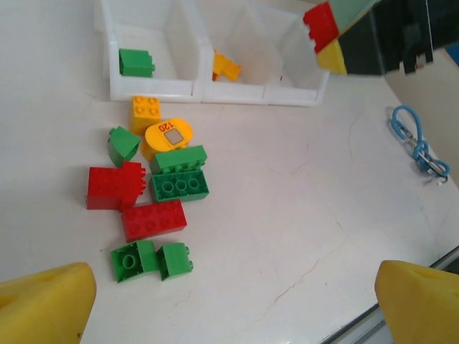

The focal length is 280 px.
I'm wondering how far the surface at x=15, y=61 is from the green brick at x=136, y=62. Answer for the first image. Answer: 13.8 cm.
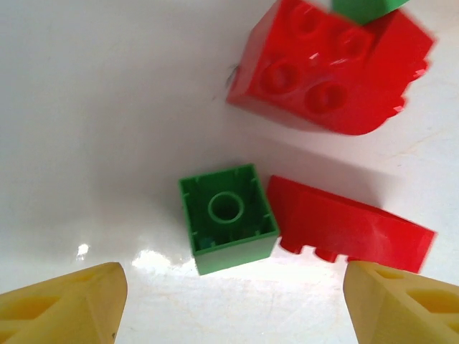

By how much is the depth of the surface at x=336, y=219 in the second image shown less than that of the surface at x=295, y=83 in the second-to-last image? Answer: 44.4 cm.
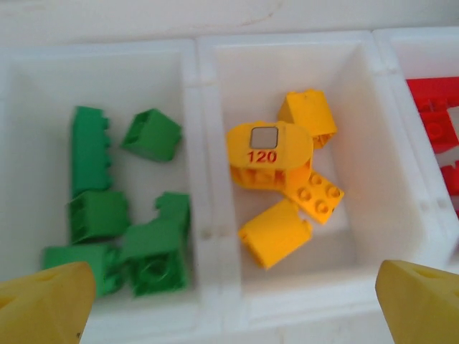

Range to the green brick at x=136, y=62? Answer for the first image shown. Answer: 37.0 cm.
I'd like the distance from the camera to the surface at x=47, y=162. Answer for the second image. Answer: 10.9 cm.
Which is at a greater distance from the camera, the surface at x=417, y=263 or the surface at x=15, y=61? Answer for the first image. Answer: The surface at x=417, y=263.
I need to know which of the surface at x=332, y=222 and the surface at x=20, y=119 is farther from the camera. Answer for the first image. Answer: The surface at x=332, y=222.
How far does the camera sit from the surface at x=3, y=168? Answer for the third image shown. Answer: 15.2 cm.
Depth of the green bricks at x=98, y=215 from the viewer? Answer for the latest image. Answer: 18.6 cm.
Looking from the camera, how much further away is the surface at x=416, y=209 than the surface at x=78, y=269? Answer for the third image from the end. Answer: 46.5 cm.
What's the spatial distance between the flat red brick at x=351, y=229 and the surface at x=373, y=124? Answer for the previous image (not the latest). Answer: 4.0 cm.
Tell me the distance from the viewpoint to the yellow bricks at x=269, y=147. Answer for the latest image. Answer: 18.7 cm.
